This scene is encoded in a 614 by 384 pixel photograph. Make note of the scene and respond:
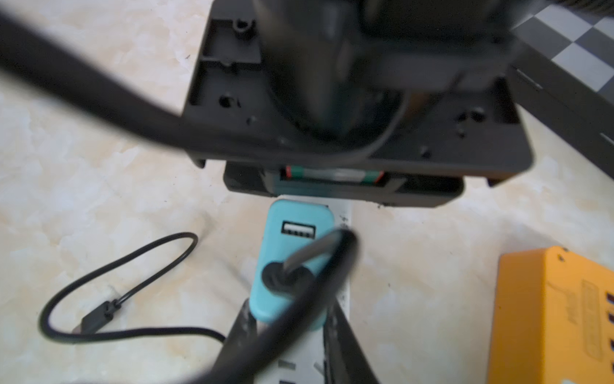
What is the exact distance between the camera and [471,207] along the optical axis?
18.9 centimetres

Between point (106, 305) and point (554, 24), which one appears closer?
point (106, 305)

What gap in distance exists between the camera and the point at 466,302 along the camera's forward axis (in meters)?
0.164

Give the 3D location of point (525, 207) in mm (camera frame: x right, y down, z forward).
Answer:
(160, 10, 195)

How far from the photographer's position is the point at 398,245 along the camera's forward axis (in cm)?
17.0

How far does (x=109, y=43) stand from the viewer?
0.196m

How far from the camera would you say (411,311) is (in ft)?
0.513

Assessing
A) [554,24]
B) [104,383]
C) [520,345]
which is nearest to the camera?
[104,383]

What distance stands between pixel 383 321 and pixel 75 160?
224mm

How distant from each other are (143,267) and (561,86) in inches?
13.05

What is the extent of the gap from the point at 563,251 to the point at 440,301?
0.070m

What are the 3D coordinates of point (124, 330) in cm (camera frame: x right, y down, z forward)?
(-9.9, 7.0, 12.9)

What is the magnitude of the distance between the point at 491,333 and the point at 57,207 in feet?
0.907

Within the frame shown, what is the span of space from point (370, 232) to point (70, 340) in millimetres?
179

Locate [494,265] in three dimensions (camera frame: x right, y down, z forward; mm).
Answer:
(123, 44, 175)

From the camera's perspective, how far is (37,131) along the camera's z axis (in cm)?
15.8

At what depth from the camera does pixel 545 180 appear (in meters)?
0.207

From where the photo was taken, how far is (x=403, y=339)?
150 mm

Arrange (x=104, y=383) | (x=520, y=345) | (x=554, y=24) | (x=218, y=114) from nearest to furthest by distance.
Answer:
(x=218, y=114) < (x=104, y=383) < (x=520, y=345) < (x=554, y=24)

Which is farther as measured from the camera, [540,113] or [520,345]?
[540,113]

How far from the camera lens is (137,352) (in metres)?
0.127
